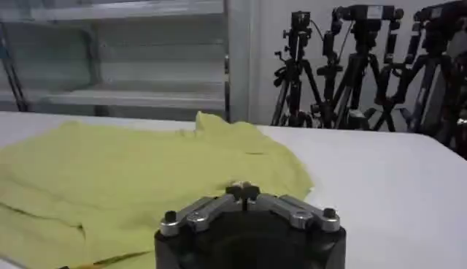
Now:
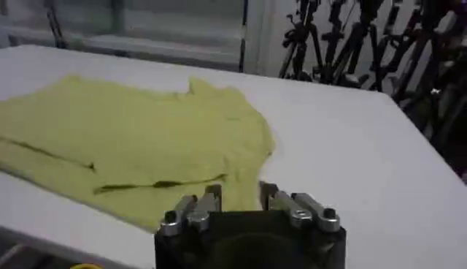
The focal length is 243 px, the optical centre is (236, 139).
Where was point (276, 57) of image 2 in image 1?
[267, 99]
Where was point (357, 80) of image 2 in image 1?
[362, 116]
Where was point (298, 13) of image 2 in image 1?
[286, 49]
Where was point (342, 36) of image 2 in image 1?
[340, 69]
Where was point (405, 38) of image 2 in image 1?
[407, 66]
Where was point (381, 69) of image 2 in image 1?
[387, 101]
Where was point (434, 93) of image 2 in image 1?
[462, 124]
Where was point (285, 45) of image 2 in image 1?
[277, 84]
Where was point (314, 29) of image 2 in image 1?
[308, 64]
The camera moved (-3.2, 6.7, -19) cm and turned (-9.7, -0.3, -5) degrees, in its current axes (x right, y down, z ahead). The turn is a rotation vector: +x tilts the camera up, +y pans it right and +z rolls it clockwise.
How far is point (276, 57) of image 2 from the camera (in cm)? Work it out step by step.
Same point in image 1: (267, 99)
Lens distortion: small
With the camera's turn undone = (267, 99) rotated by (9.7, 0.3, 5) degrees = (275, 58)
Disparity in x = 275 - 276 = -1 px, too small to triangulate
Depth by eye ≈ 157.3 cm
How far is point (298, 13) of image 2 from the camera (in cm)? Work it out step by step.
Same point in image 1: (286, 49)
Lens distortion: small
With the camera's turn undone = (286, 49) rotated by (9.7, 0.3, 5) degrees = (302, 4)
Disparity in y = 4 - 13 = -9 px, too small to triangulate
Depth by eye ≈ 122.7 cm
